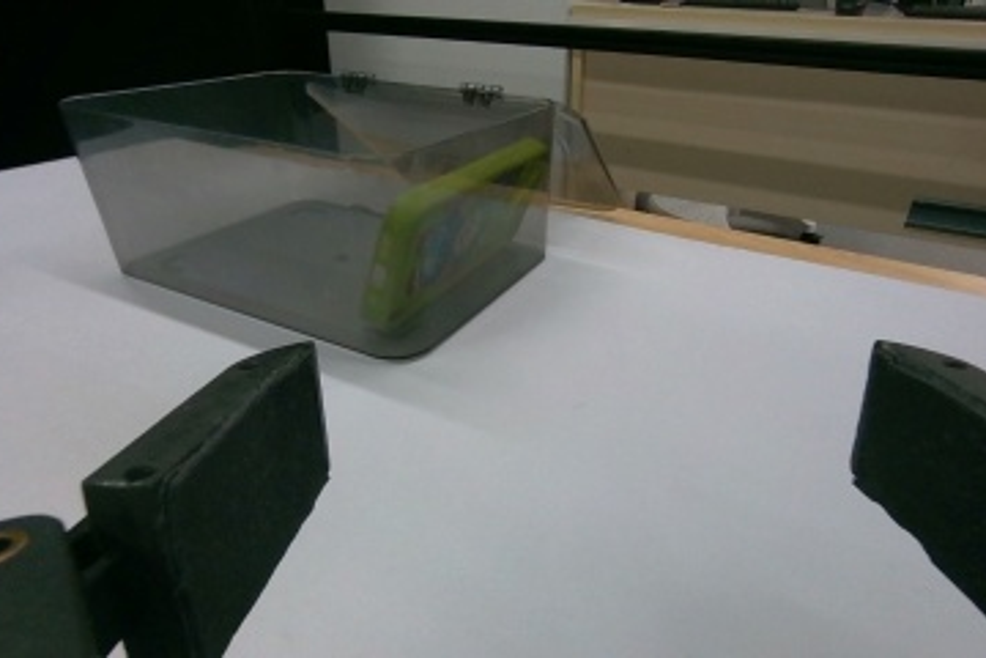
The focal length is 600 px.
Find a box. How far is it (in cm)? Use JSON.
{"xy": [319, 198], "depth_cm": 25.4}
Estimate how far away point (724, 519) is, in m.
0.204
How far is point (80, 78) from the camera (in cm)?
125.7
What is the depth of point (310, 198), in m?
0.256
